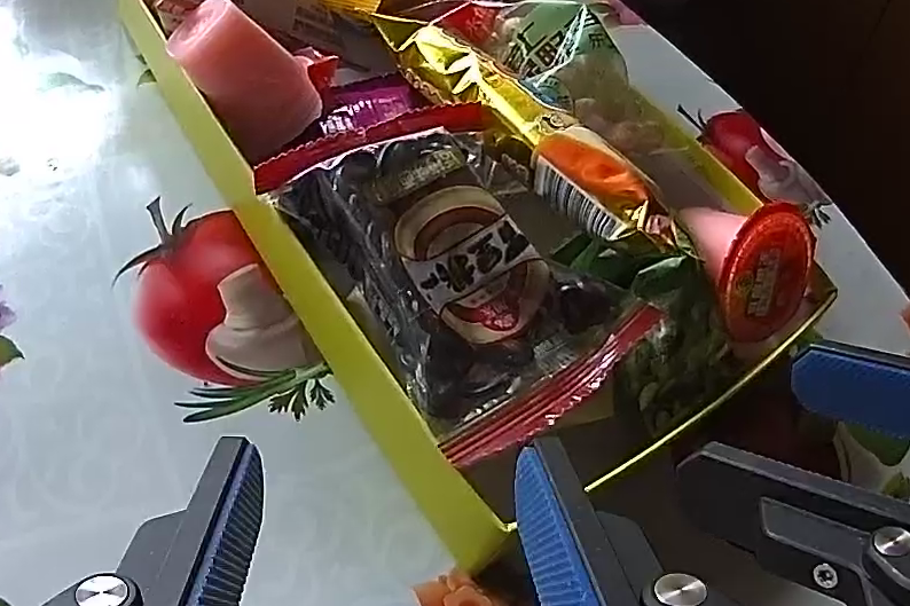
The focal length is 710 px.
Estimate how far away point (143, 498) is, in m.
0.16
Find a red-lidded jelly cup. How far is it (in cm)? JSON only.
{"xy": [767, 273], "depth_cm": 19.7}
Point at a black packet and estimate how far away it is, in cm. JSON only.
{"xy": [457, 256], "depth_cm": 17.2}
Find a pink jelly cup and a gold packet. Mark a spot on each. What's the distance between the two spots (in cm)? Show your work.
Pink jelly cup: at (240, 61), depth ≈ 20.1 cm
Gold packet: at (538, 118), depth ≈ 18.2 cm
Difference in the image plane ≈ 8.7 cm
Depth difference = 20.1 - 18.2 = 1.9 cm
Total distance = sqrt(difference in the image plane^2 + depth difference^2) = sqrt(8.7^2 + 1.9^2) = 8.9 cm
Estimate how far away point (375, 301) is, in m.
0.16
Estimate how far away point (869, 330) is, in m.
0.24
